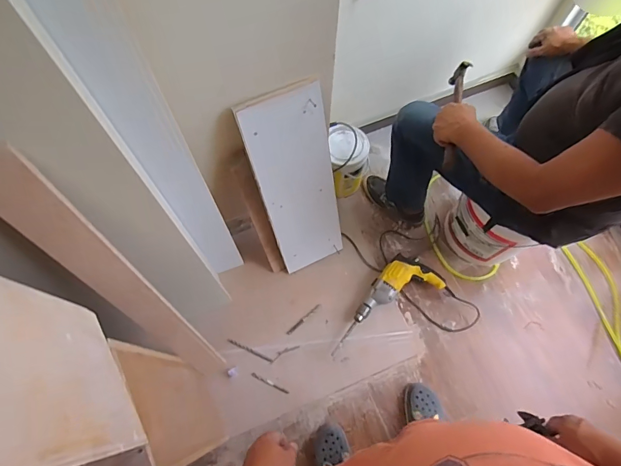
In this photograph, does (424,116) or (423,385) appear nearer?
(424,116)

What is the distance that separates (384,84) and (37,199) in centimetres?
105.0

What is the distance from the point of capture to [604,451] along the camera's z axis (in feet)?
1.49

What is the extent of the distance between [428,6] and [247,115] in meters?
0.66

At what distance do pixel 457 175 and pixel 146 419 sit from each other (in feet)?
2.95

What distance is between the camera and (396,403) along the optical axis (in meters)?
1.22

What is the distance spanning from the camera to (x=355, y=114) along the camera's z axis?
4.256ft

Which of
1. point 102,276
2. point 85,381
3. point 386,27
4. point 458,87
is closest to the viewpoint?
point 85,381

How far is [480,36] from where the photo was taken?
1261 millimetres

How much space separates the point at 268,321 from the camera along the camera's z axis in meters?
1.27

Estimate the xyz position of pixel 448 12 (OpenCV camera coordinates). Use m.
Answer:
(0.407, -0.652, 1.145)

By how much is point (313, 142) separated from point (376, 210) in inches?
20.69

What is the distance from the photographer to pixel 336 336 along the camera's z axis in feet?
4.09

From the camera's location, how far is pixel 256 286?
1307mm

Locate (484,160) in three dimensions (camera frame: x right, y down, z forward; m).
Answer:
(0.382, -0.158, 0.852)

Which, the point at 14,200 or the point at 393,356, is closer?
the point at 14,200

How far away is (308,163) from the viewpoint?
1043mm

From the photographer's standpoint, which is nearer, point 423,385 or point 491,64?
point 423,385

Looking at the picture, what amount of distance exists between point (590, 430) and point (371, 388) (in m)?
0.80

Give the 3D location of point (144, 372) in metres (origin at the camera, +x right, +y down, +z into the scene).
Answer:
(-0.327, 0.274, 0.764)

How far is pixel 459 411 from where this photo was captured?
3.945ft

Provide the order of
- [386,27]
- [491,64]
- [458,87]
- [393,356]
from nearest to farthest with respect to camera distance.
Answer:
1. [458,87]
2. [386,27]
3. [393,356]
4. [491,64]

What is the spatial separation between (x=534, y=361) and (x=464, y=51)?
3.389 feet
